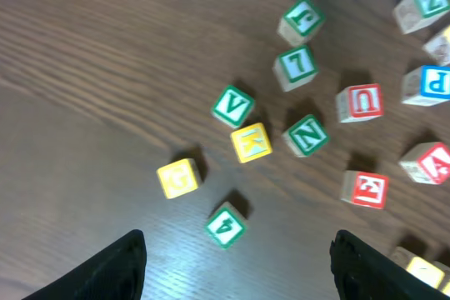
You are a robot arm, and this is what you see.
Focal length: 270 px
Q: If you removed whichever of the cropped cube at (359, 100) or the green picture cube at (232, 107) is further right in the image, which would remain?
A: the green picture cube
Q: If the green picture cube at (232, 107) and the cropped cube at (359, 100) are sorted by x with reverse=False, which ends up last, the cropped cube at (359, 100) or the green picture cube at (232, 107)?
A: the cropped cube
